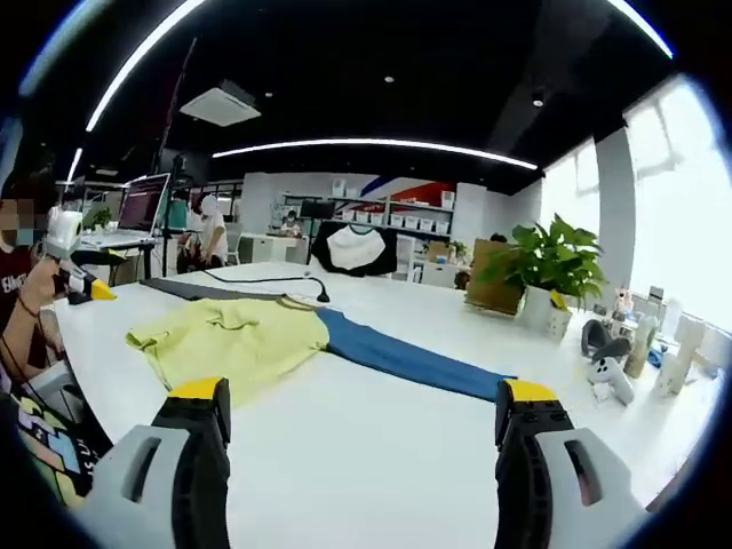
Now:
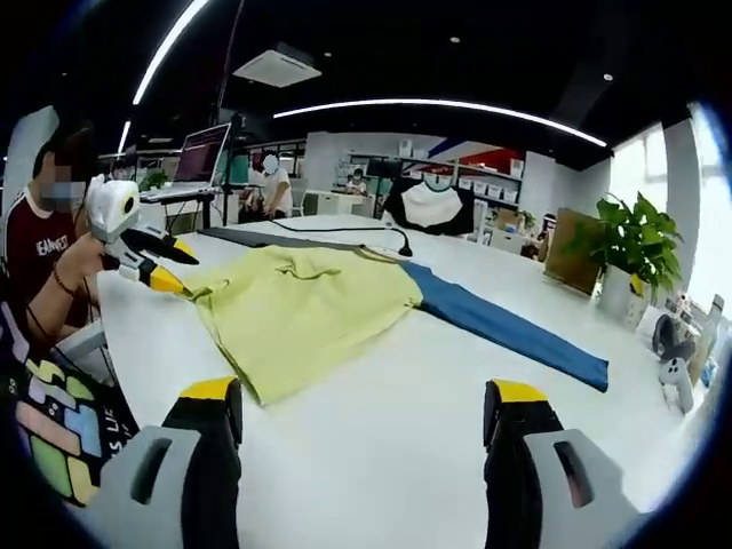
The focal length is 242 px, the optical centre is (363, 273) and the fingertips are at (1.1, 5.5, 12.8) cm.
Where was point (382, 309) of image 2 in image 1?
[293, 353]
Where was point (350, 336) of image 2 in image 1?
[264, 376]
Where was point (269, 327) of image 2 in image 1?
[203, 370]
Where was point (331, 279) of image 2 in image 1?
[252, 329]
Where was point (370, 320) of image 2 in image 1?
[281, 363]
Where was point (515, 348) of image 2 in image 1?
[413, 378]
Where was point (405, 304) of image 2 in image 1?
[312, 348]
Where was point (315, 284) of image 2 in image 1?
[238, 333]
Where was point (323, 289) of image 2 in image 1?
[245, 338]
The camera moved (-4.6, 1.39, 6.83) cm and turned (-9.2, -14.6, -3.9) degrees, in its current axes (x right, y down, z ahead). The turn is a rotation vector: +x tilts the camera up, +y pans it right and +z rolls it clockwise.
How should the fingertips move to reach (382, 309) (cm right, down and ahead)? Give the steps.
In image 1: (293, 353)
Lens distortion: too large to triangulate
Depth by eye ≈ 30.1 cm
Right of the camera = (x - centre x) × depth / focal length = (382 - 363) × 30.1 / 242 = 2.4 cm
Down from the camera = (y - centre y) × depth / focal length = (309 - 273) × 30.1 / 242 = 4.5 cm
From the fingertips = (right, down, depth) - fingertips = (2.4, 4.5, 30.1) - (1.1, 5.5, 12.8) = (1.3, -1.0, 17.3) cm
Is that point where the fingertips would close? no
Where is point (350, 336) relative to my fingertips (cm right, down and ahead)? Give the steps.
In image 1: (264, 376)
Lens distortion: too large to triangulate
Depth by eye ≈ 23.7 cm
Right of the camera ≈ -1.3 cm
Down from the camera ≈ 6.4 cm
From the fingertips = (right, down, depth) - fingertips = (-1.3, 6.4, 23.7) - (1.1, 5.5, 12.8) = (-2.4, 0.9, 10.9) cm
Is that point where the fingertips would close? no
